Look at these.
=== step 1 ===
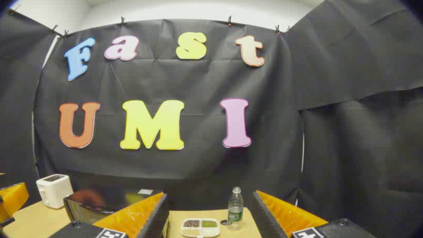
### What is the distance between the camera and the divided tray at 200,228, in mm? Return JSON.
{"answer_mm": 526}

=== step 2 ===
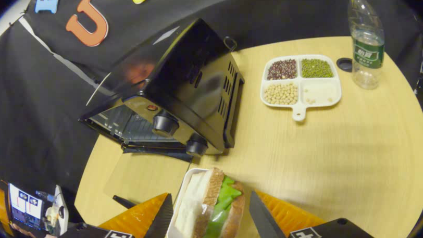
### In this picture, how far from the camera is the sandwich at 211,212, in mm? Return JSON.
{"answer_mm": 130}

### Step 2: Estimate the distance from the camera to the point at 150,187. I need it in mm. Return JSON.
{"answer_mm": 317}

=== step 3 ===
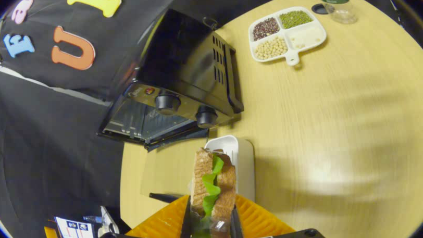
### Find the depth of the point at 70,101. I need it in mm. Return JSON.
{"answer_mm": 935}

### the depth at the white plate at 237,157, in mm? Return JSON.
{"answer_mm": 203}

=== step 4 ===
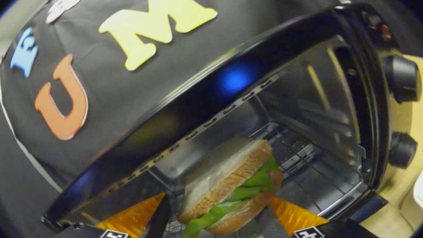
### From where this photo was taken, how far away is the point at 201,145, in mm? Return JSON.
{"answer_mm": 495}

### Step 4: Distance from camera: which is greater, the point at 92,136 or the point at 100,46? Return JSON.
{"answer": "point at 92,136"}

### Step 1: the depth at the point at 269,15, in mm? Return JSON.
{"answer_mm": 1222}

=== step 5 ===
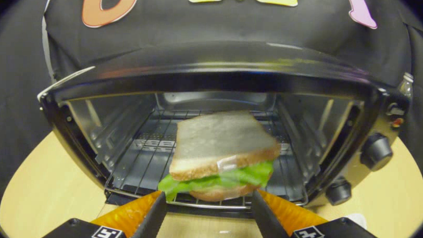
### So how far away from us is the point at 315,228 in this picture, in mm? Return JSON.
{"answer_mm": 65}

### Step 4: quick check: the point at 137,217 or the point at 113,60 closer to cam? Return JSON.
{"answer": "point at 137,217"}

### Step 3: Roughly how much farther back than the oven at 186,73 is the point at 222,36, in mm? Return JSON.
{"answer_mm": 207}

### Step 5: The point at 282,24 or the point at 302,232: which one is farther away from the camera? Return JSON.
{"answer": "point at 282,24"}

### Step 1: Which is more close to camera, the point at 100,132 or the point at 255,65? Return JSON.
{"answer": "point at 100,132"}

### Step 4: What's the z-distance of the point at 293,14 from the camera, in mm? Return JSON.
{"answer_mm": 451}

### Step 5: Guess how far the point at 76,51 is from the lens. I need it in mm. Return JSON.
{"answer_mm": 368}

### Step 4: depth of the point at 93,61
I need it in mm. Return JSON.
{"answer_mm": 433}

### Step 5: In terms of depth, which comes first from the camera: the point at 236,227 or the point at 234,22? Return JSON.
{"answer": "point at 236,227"}

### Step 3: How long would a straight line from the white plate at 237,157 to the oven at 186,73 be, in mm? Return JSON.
{"answer_mm": 141}

